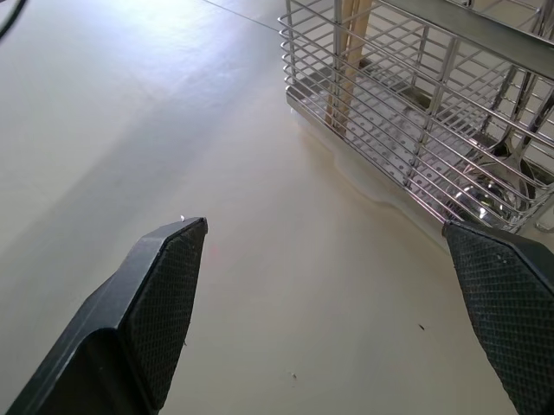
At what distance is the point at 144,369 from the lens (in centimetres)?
6.2

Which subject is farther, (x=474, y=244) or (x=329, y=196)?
(x=329, y=196)

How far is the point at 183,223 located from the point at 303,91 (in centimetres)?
24.8

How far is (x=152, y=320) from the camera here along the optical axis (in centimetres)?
6.5

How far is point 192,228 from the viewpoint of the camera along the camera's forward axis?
9.2 centimetres

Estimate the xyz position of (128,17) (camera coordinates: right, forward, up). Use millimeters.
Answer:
(-209, 487, 275)

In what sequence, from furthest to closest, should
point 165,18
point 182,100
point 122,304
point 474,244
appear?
point 165,18 > point 182,100 > point 474,244 > point 122,304

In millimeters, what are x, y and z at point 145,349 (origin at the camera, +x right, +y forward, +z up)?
(-24, 63, -26)

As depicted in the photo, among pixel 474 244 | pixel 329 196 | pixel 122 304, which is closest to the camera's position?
pixel 122 304

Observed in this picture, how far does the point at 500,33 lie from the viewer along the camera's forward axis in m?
0.111

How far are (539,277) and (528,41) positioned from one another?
0.084 metres

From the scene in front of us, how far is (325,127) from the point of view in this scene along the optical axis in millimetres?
294

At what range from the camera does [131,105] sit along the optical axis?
1.173 feet

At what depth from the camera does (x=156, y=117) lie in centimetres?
34.1

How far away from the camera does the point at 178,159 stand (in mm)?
301

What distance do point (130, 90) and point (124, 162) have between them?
11.4 centimetres

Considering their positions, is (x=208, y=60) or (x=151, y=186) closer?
(x=151, y=186)

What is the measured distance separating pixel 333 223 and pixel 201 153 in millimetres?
136

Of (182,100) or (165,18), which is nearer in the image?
(182,100)

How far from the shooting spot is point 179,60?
0.398m

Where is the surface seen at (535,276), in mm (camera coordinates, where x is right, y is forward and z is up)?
(51, 65, -13)

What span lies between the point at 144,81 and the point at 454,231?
0.376 metres

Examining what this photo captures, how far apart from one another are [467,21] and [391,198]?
0.145 metres
